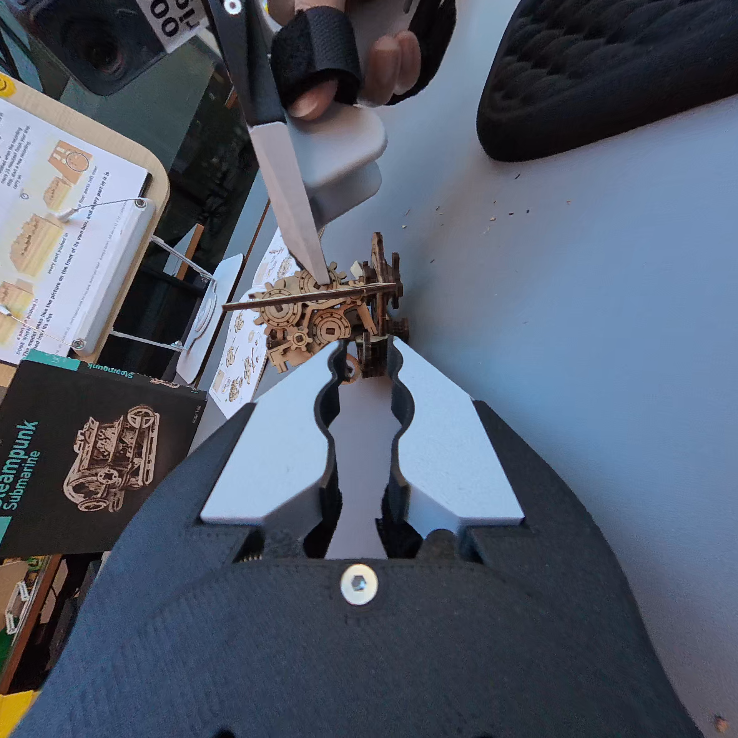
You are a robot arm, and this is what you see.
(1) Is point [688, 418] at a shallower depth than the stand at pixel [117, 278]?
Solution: Yes.
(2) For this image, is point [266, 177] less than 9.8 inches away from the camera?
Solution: Yes.
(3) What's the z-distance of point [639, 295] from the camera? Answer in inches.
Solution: 4.2 inches.
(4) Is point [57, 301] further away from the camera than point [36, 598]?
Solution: No.
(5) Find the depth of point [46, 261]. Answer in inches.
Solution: 14.7 inches.
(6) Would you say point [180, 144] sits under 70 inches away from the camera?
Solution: No.
